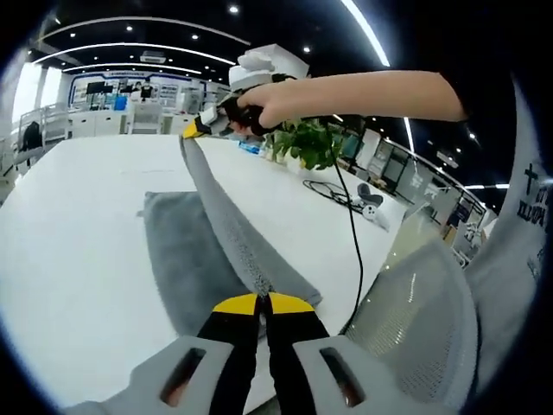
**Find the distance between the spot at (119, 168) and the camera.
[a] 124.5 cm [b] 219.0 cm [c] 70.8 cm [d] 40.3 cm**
d

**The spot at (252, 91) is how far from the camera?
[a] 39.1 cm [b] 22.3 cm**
b

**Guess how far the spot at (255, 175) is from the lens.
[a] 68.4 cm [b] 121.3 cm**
a

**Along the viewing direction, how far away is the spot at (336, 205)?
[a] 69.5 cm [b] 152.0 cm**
a

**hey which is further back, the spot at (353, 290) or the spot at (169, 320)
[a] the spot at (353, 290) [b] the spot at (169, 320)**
a

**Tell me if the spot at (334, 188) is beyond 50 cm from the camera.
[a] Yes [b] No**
a

